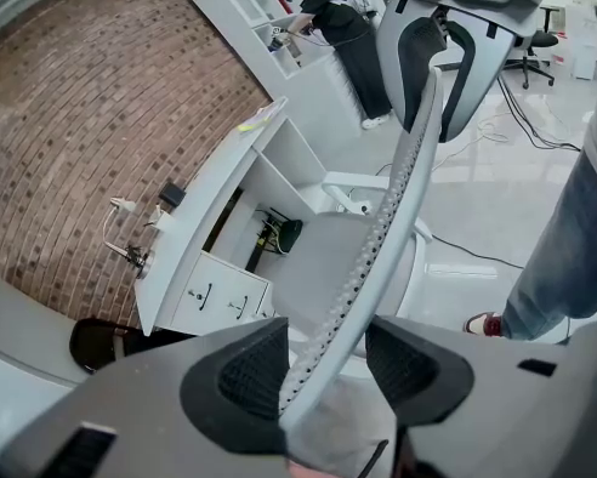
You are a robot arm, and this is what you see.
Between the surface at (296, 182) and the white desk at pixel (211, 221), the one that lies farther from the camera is the surface at (296, 182).
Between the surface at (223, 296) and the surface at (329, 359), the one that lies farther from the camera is the surface at (223, 296).
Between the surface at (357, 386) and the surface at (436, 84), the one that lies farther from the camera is the surface at (357, 386).
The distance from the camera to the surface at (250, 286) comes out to 87 cm.
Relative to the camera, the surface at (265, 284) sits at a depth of 94 cm.
